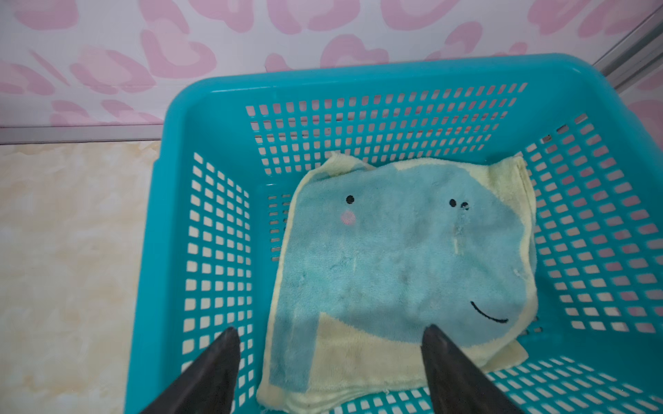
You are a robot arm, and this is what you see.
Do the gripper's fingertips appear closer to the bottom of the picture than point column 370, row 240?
yes
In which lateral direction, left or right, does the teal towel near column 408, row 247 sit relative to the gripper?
right
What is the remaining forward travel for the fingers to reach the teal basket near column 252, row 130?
roughly 14.2cm
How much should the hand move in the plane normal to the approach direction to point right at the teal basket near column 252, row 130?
left: 6.3cm / up: 5.3cm
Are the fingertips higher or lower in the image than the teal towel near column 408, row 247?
lower
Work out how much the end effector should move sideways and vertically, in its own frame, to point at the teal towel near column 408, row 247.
right: 8.1cm / down: 5.0cm
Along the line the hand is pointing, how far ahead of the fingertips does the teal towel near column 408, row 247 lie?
roughly 12.6cm
